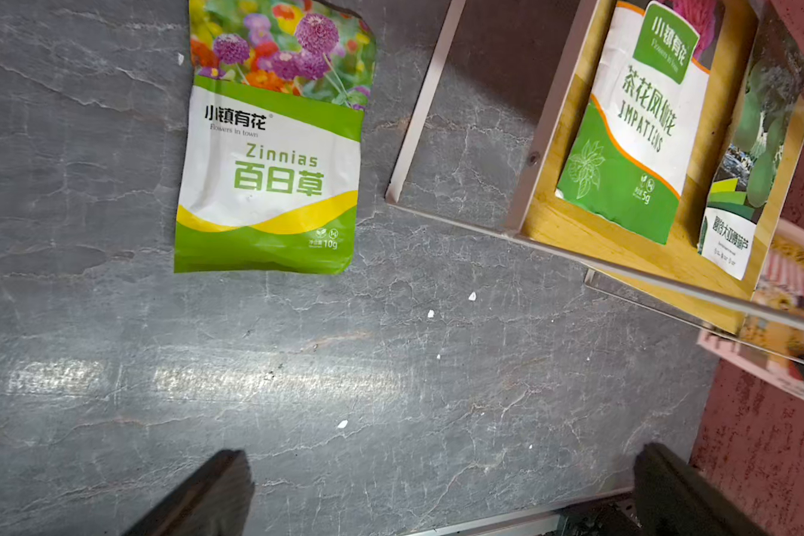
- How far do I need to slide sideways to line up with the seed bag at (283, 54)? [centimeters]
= 10.4 left
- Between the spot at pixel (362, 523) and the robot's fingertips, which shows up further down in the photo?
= the spot at pixel (362, 523)
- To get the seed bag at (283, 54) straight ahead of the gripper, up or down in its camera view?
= up
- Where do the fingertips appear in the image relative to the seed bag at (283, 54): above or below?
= below
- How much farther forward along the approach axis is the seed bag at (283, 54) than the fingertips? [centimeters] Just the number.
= 22.8
